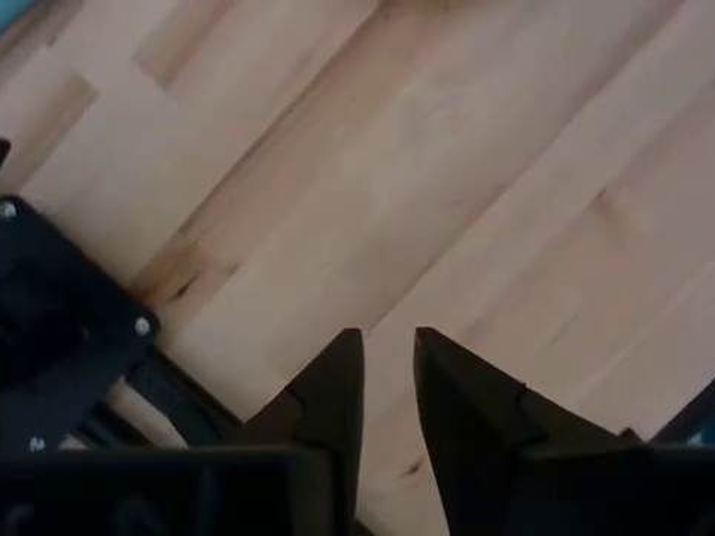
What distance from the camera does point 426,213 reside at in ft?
1.057

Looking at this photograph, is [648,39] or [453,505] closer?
[453,505]

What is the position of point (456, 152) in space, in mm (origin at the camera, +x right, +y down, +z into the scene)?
(65, -76, 318)

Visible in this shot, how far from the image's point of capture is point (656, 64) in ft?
1.034

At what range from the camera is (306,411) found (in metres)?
0.066

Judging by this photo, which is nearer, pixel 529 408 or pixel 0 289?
pixel 529 408

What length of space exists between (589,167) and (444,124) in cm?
10.1

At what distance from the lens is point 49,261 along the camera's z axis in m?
0.293

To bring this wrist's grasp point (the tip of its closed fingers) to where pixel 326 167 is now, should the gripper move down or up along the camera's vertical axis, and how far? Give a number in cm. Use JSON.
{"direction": "up", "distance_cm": 8.6}

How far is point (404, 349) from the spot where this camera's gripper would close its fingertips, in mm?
228

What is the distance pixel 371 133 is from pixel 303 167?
0.163 ft

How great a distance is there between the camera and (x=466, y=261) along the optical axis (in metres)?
0.327

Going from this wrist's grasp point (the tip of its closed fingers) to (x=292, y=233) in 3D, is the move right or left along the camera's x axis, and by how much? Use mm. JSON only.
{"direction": "left", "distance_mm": 51}

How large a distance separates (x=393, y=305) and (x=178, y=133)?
0.596 ft

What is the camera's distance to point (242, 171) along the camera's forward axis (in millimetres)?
314

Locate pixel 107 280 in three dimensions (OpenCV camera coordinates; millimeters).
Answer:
(-157, 8, 299)

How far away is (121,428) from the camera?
1.058 feet

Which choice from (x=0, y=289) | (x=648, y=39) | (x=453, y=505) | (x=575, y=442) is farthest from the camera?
(x=648, y=39)

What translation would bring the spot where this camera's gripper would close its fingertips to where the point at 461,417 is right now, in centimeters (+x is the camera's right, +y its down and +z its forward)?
(0.9, 0.4, -3.3)

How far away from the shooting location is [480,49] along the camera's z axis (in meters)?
0.310

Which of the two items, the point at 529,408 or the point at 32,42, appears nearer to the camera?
the point at 529,408

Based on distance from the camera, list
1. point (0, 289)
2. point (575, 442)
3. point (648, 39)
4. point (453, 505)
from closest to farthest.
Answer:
point (575, 442) < point (453, 505) < point (0, 289) < point (648, 39)

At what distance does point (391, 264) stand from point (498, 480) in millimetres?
263

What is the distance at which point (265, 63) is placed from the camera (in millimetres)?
305

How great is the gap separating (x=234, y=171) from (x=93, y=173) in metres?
0.093

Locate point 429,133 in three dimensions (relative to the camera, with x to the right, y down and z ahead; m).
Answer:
(0.047, -0.088, 0.315)

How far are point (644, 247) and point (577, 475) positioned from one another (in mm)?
334
